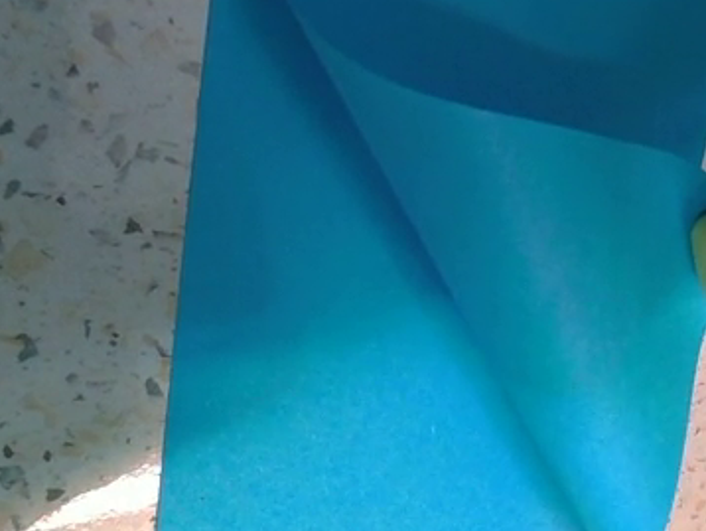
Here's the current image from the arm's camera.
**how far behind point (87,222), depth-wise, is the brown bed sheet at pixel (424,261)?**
Not in frame

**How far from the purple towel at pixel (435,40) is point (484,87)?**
Not in view

